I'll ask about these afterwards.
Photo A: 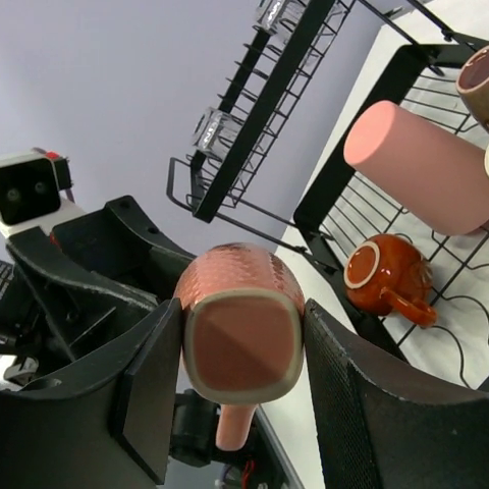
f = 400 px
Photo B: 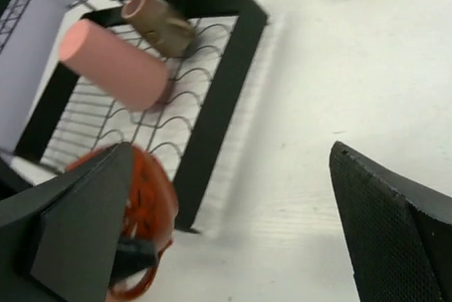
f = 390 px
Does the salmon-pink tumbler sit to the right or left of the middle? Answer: left
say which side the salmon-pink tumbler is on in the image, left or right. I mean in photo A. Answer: right
